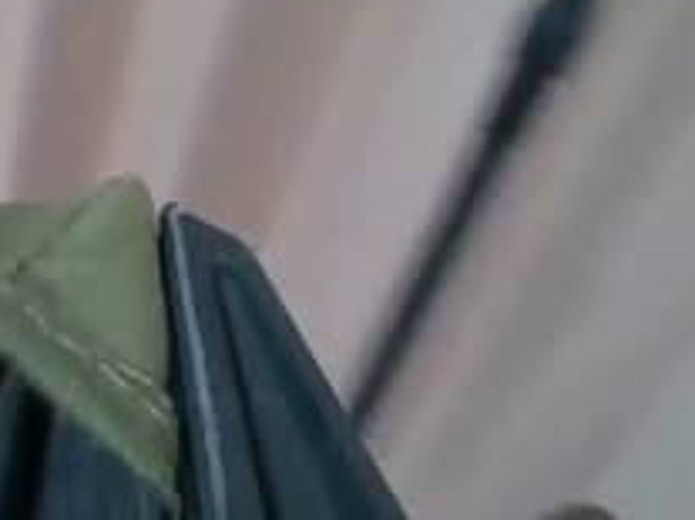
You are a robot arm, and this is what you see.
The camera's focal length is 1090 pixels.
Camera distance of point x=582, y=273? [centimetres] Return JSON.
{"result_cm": 108.6}
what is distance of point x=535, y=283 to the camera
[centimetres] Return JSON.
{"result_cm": 110.1}
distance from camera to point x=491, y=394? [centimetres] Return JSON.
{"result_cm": 118.5}
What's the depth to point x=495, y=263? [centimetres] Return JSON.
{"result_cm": 109.3}
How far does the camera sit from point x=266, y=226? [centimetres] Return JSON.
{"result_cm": 109.1}
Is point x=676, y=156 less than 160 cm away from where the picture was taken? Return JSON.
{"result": true}
